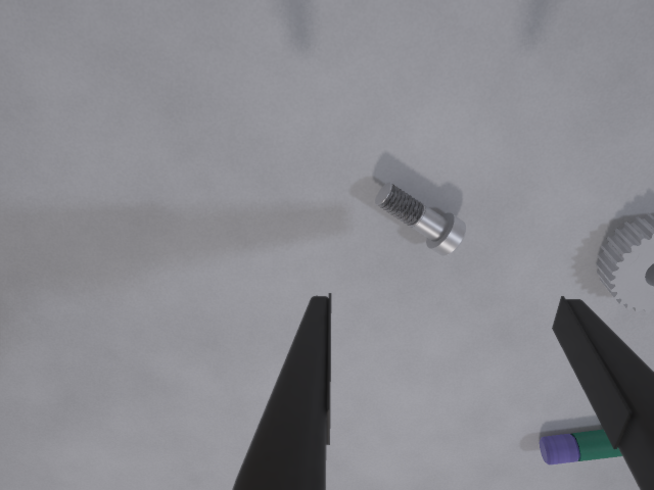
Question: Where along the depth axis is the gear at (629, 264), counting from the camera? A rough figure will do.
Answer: 17 cm

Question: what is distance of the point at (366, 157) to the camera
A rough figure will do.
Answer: 16 cm

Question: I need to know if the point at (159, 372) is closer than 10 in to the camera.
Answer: yes

